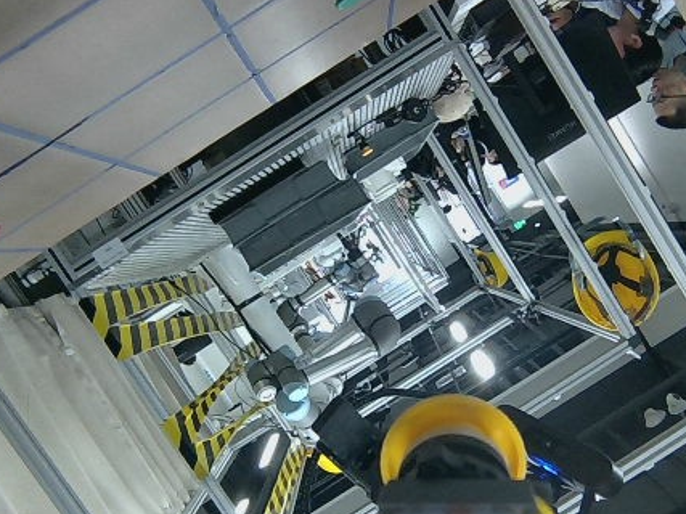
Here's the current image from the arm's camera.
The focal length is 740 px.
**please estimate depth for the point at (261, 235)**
2168 millimetres

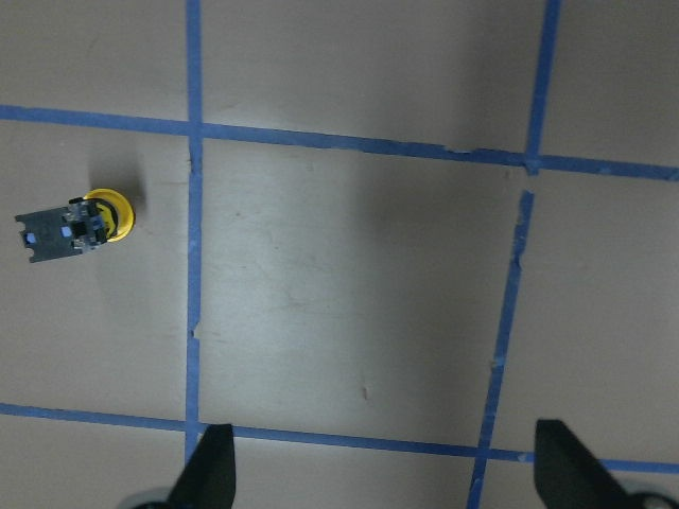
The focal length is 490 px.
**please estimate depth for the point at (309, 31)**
330 millimetres

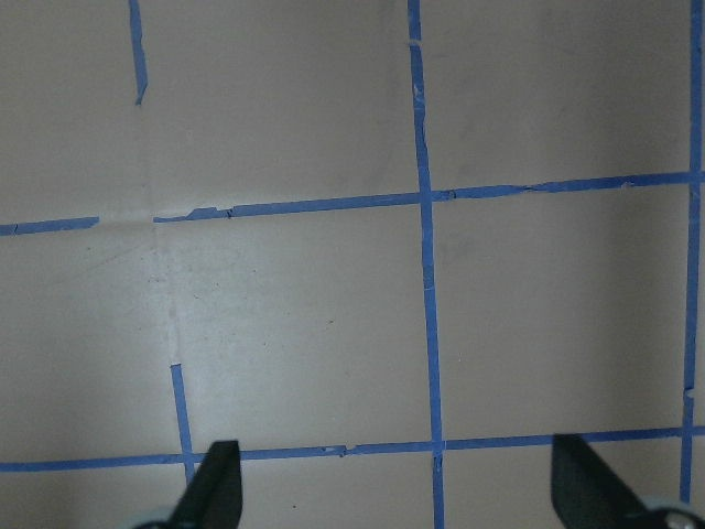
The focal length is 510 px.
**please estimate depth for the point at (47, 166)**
469 millimetres

